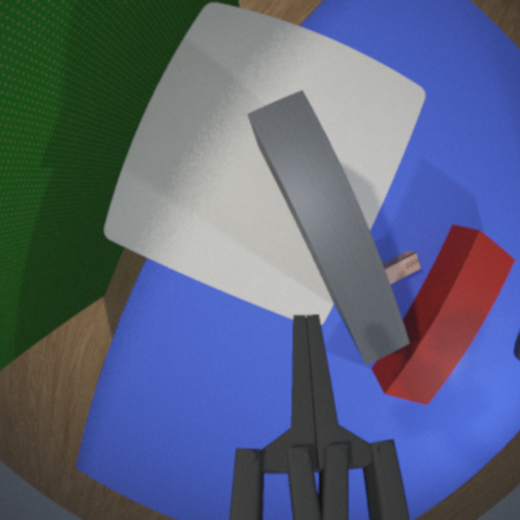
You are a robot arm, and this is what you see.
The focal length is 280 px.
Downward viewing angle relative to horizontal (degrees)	77°
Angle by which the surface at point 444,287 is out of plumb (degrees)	1°
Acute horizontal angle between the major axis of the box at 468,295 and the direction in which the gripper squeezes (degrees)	64°
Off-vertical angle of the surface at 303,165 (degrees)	90°
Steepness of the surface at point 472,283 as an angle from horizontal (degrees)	0°
